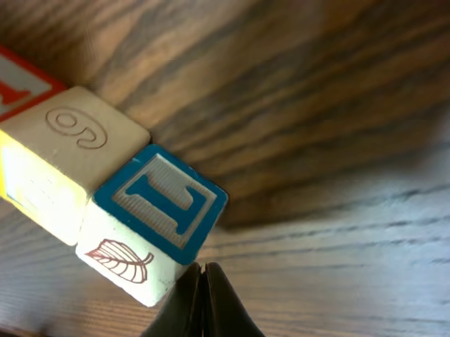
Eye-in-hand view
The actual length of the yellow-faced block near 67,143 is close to 42 millimeters.
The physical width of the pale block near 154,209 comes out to 30 millimeters.
